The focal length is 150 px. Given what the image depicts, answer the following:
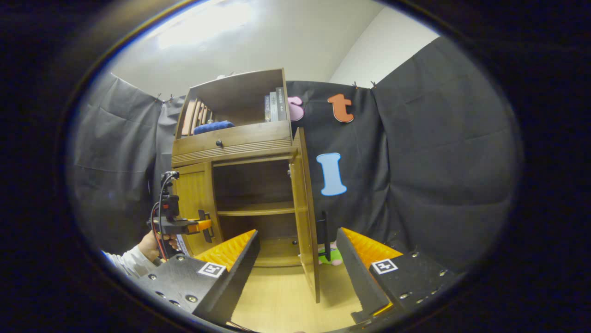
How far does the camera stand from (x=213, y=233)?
15.25 inches

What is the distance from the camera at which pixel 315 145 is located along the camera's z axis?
0.936 metres

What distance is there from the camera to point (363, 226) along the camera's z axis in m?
0.893

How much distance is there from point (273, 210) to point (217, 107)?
2.926ft

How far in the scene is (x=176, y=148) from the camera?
497 mm

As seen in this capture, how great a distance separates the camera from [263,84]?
2.382 ft

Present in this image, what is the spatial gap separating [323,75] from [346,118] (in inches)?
73.74

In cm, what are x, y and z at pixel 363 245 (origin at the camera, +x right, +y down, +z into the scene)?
(5.9, 7.5, 10.4)

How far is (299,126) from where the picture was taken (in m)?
0.947

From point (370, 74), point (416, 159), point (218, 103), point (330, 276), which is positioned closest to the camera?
point (330, 276)

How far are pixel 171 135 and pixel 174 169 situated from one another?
60.5cm

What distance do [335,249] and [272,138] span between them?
624 mm

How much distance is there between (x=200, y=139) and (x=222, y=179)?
388 millimetres

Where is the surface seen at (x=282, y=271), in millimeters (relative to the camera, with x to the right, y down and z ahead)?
(-57, 487, 491)

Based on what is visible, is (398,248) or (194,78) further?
(194,78)

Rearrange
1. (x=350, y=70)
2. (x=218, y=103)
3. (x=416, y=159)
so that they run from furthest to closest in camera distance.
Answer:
1. (x=350, y=70)
2. (x=218, y=103)
3. (x=416, y=159)

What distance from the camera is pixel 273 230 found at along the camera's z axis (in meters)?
0.819

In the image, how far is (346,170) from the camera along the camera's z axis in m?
0.920

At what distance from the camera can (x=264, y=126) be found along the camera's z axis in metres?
0.527

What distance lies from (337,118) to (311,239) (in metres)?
0.963

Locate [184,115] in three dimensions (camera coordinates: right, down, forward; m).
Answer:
(-0.598, -0.334, 0.575)

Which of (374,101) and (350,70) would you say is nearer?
(374,101)
